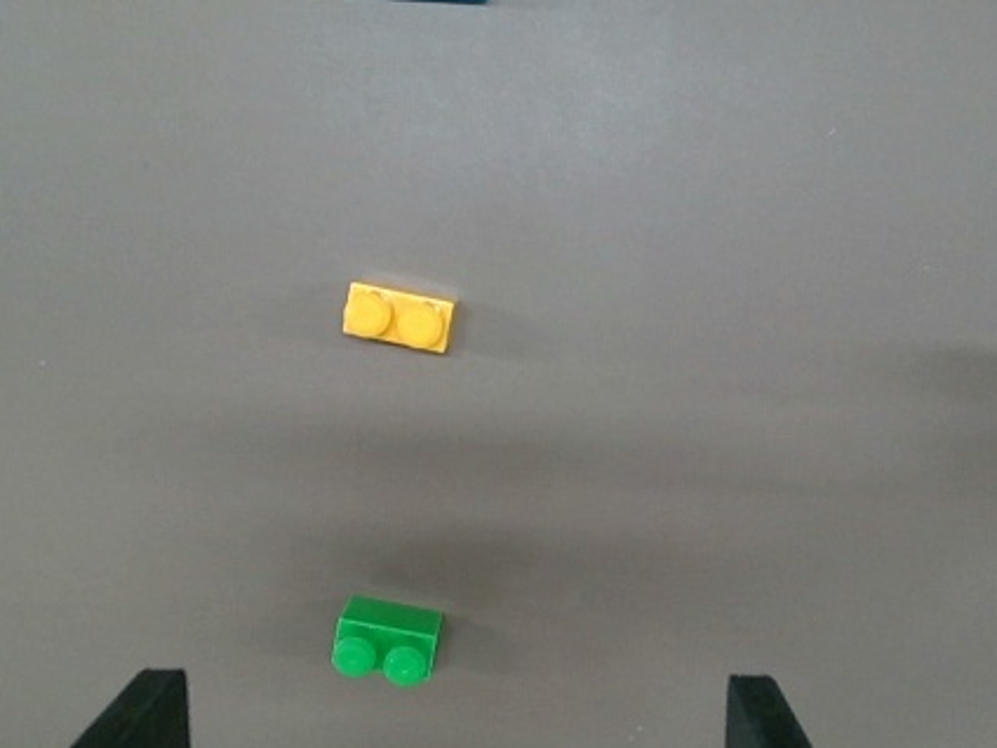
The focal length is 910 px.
The vertical direction in the image that takes the gripper toward the yellow block at <379, 314> is up.
The sideways direction that takes the gripper toward the yellow block at <379, 314> is left.
In image terms, the vertical direction the yellow block at <379, 314> must move to reach the green brick at <389, 638> is down.
Horizontally, the gripper falls on this side of the green brick at <389, 638> in the photo: right
